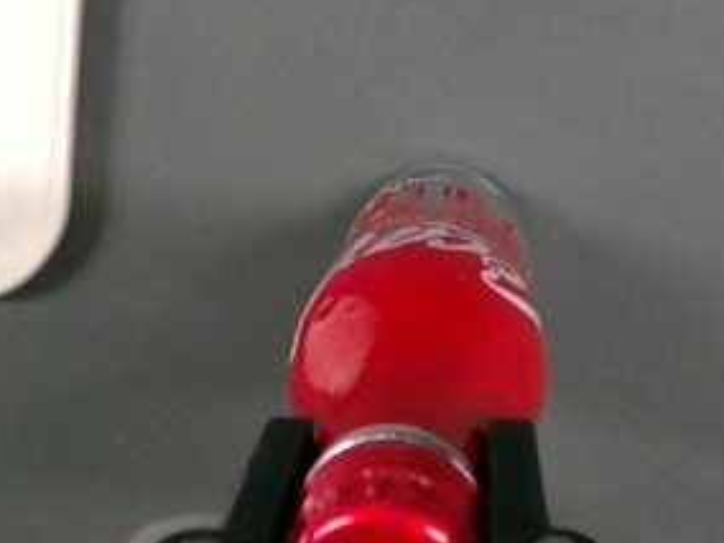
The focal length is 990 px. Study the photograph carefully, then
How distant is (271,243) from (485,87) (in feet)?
0.270

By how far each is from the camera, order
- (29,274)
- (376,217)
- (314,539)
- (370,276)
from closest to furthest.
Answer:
(314,539), (370,276), (376,217), (29,274)

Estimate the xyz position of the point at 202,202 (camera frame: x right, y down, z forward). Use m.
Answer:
(-0.049, -0.022, 0.310)

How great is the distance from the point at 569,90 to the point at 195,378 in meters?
0.149

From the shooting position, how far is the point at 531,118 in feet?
0.964

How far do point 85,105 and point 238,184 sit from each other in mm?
53

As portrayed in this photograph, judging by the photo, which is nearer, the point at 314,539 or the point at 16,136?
the point at 314,539

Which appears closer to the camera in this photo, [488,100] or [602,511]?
[488,100]

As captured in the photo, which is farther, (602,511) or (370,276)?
(602,511)

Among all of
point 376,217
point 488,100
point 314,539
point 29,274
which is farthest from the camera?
point 29,274

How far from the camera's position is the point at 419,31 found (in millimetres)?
291

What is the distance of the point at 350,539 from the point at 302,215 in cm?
19.1

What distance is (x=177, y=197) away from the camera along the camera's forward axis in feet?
1.019

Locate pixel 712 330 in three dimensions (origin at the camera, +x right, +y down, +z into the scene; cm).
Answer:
(11.0, 1.8, 30.5)

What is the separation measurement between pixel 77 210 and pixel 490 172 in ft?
0.424

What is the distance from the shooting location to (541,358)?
19.8cm

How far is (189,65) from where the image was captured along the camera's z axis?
30.0 centimetres

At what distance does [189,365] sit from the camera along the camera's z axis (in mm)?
324

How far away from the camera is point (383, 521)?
12.5 centimetres

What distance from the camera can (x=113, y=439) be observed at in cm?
33.3

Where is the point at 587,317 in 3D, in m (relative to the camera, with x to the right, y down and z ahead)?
(0.071, 0.014, 0.308)

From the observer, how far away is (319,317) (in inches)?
7.58

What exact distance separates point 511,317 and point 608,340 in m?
0.128
